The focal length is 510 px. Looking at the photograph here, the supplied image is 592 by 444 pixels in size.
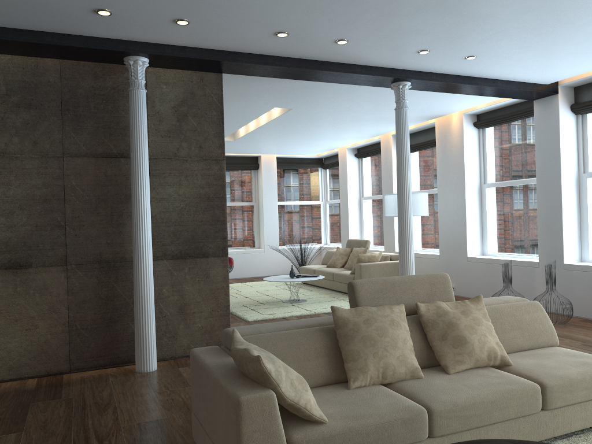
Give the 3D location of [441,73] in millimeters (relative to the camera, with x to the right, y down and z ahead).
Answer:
(1683, -1716, 5934)

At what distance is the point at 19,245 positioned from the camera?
4582mm

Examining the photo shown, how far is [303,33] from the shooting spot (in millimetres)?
4527

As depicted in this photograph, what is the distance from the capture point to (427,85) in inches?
239

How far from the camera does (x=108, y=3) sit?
12.5 feet

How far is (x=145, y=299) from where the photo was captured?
471 centimetres

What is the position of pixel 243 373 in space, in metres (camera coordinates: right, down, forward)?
(-0.26, 0.75, 2.55)

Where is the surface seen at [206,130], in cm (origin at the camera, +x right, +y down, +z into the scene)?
(-92, -94, 527)

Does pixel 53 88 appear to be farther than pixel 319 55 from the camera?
No

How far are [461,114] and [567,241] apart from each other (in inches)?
108

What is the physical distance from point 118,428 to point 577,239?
6.07 meters

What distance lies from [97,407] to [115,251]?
61.6 inches

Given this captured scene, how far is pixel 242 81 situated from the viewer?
19.7ft

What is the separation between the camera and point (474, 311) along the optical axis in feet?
11.1

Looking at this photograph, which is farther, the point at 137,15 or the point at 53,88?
the point at 53,88

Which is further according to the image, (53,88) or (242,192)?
(242,192)

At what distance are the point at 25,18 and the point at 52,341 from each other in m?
2.77

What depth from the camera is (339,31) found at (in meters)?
4.51

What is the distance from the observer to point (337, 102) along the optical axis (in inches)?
285

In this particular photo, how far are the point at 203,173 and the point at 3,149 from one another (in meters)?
1.80

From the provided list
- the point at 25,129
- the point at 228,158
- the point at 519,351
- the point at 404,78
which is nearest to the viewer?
the point at 519,351

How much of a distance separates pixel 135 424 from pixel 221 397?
138cm

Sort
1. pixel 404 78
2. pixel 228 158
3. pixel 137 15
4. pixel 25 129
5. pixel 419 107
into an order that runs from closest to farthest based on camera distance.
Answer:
pixel 137 15 → pixel 25 129 → pixel 404 78 → pixel 419 107 → pixel 228 158
